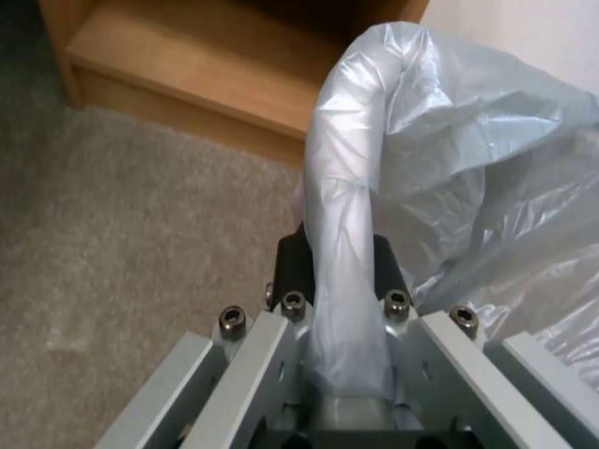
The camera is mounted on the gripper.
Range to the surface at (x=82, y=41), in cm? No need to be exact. Its depth is about 37 cm.
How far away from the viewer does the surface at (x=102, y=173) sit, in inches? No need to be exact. Estimated at 15 in.
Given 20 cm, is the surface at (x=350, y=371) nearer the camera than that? Yes.
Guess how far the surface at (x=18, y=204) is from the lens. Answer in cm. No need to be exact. Maybe 34 cm.
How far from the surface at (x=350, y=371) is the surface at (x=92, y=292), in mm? Best guess: 340 mm.
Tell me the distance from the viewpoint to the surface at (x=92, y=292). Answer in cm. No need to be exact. It's about 33 cm away.
